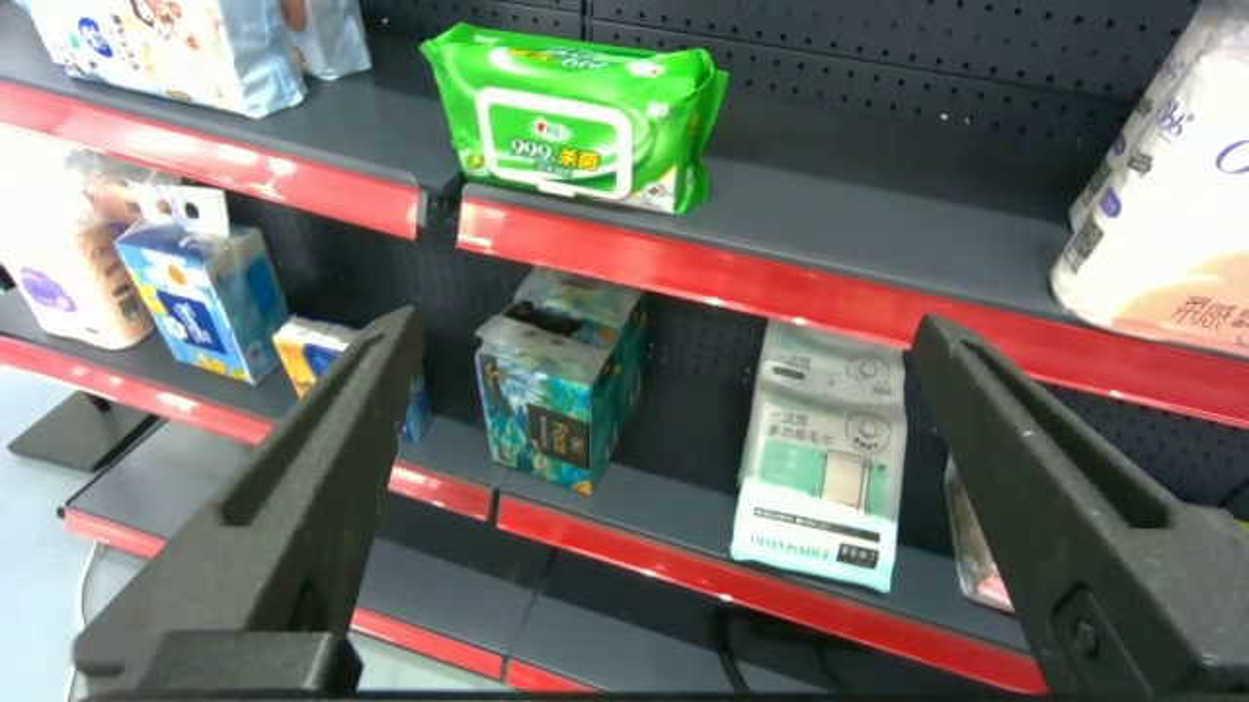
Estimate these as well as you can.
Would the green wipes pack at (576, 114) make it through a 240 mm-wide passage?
Yes
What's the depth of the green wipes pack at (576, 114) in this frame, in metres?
Approximately 0.423 m
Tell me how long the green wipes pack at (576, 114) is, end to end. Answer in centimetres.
Approximately 18.8 cm
